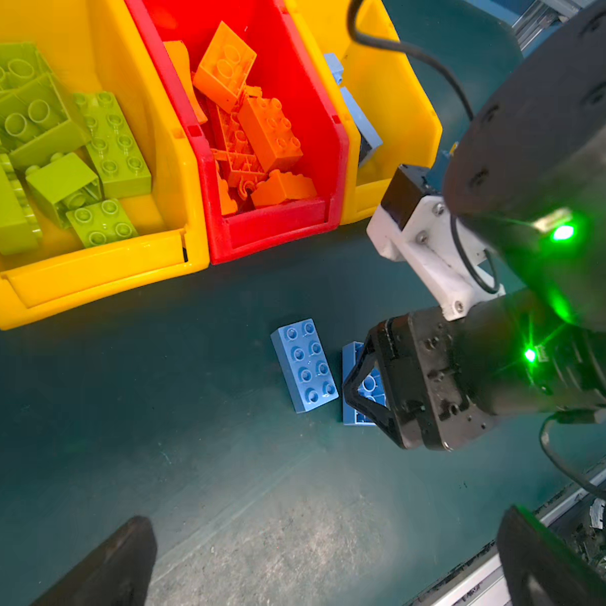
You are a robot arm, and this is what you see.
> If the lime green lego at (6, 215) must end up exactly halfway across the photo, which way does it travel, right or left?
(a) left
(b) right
b
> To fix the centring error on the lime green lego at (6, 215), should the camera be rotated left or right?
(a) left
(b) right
a
